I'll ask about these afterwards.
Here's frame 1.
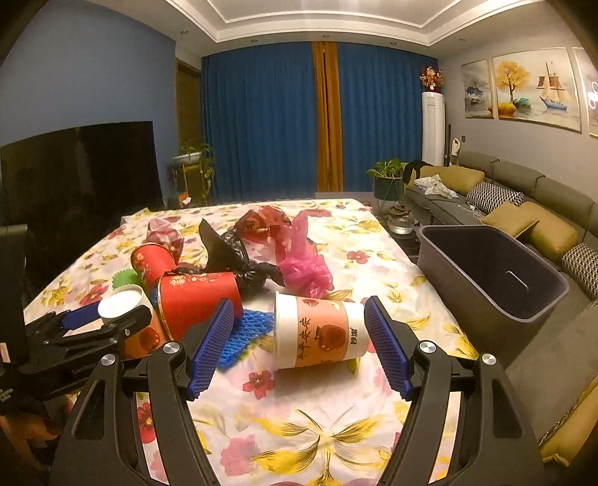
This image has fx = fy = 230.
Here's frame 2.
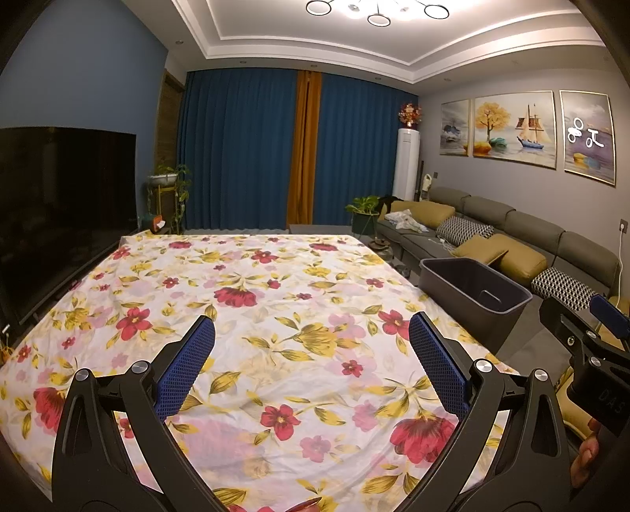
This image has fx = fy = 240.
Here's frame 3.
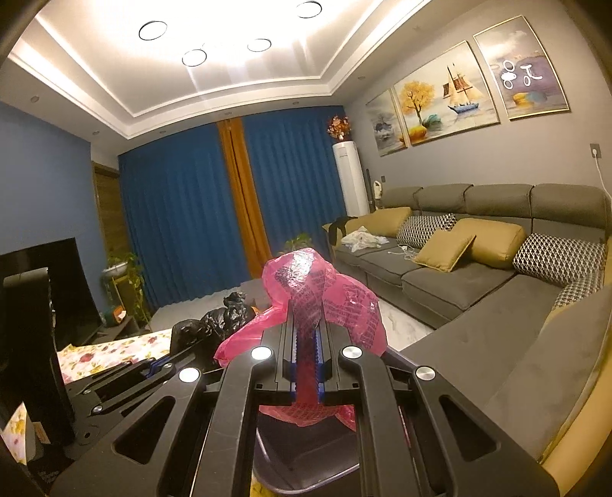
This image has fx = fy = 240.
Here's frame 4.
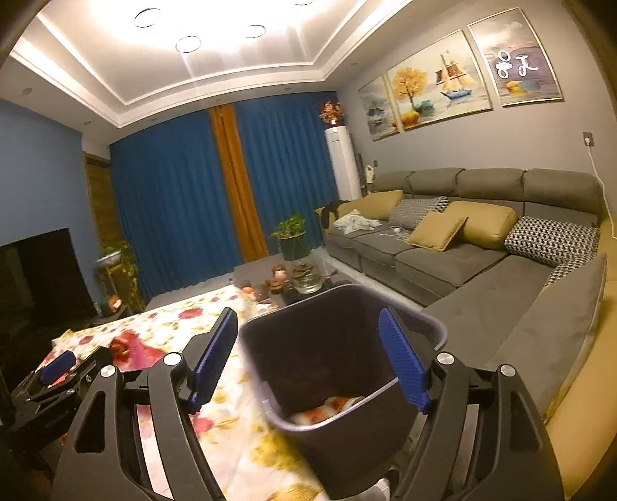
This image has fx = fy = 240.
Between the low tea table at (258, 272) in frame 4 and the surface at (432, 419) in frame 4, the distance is 1855 mm.
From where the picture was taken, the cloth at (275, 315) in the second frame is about 377 mm away.
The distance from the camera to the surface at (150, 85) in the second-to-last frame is 1673 mm.
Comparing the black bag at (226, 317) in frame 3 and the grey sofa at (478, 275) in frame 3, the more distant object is the grey sofa.
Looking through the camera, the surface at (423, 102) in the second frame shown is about 3111 mm away.
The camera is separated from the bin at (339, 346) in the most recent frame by 429 mm.
